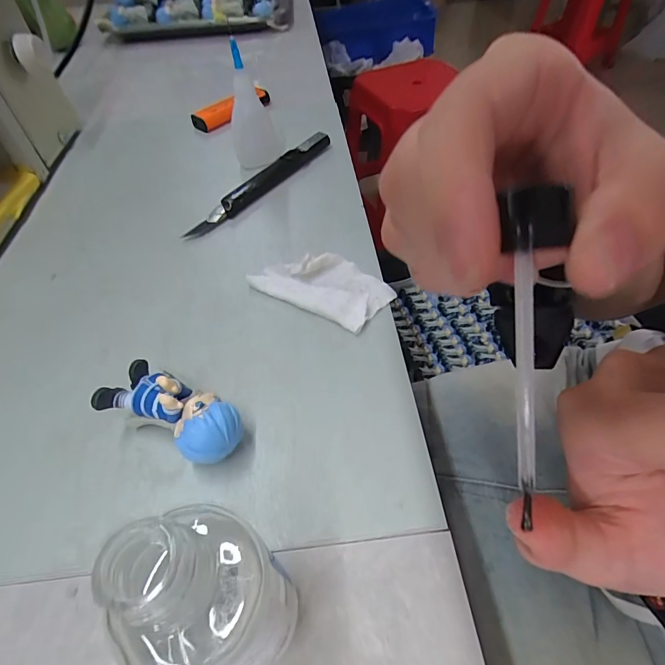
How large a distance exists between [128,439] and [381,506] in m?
0.12

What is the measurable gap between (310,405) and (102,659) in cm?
11.7

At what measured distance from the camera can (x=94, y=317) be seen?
238 millimetres

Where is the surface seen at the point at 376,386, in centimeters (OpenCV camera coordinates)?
(2.2, 2.7, 20.3)

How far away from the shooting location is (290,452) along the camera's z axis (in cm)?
18.3

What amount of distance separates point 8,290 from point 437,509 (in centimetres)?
27.2

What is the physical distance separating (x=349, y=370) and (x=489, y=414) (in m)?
0.19

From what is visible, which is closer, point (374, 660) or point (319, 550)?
point (374, 660)

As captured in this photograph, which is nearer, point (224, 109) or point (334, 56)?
point (224, 109)

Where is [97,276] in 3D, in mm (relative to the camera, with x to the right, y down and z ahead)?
(-151, -36, 264)

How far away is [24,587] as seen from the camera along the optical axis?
0.509 ft

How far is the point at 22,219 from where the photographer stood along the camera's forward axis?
293 mm

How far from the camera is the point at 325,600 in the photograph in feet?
0.48

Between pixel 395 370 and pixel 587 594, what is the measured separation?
0.22 m

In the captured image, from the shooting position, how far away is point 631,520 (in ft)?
0.43

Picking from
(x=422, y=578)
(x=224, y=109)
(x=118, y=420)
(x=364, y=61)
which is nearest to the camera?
(x=422, y=578)

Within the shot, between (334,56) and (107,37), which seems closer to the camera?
(107,37)

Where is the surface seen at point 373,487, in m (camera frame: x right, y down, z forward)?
(0.017, 0.065, 0.173)

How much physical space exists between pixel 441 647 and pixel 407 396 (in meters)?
0.10

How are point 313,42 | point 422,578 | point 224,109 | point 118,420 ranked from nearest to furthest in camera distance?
point 422,578, point 118,420, point 224,109, point 313,42

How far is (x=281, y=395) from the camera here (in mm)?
204

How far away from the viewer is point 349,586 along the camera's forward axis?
0.15 meters

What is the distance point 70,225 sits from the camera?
0.954 feet
